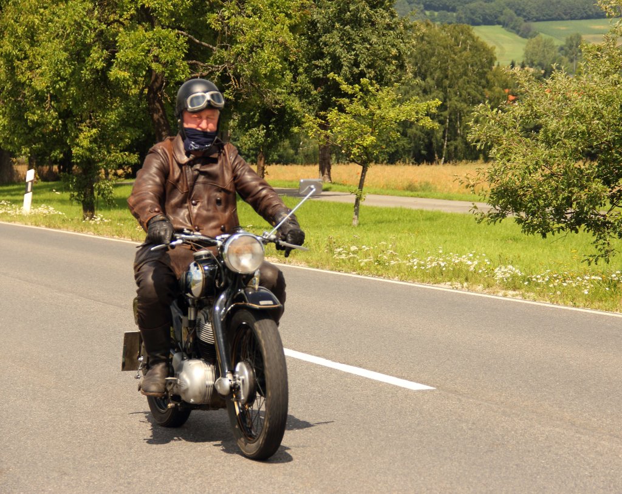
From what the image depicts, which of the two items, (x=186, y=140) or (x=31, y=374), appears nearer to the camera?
(x=186, y=140)

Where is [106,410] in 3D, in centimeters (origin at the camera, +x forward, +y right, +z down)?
(596, -130, 104)

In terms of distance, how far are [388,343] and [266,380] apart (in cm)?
398

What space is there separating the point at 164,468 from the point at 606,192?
822 cm

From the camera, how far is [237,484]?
4.46 meters

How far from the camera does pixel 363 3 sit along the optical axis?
45.9 meters

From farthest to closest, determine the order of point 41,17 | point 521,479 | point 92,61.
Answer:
point 41,17, point 92,61, point 521,479

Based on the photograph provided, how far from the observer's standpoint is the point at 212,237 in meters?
5.18

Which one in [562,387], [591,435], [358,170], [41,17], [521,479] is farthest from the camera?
[358,170]

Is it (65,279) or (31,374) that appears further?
(65,279)

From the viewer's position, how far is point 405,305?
1068cm

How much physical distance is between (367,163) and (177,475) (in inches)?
940

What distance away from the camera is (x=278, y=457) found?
490cm

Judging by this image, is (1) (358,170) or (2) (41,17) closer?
(2) (41,17)

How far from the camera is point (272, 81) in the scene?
27.0 m

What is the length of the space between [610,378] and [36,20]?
27.6 meters

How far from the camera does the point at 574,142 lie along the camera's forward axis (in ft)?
38.2

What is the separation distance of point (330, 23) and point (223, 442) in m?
43.3

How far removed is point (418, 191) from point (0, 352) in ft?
137

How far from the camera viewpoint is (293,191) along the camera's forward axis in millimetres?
45000

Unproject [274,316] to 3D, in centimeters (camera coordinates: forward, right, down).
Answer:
(466, -18, 35)

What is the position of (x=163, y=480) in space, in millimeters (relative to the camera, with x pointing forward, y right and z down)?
(4543, -720, 1138)

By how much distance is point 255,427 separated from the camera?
15.7 feet
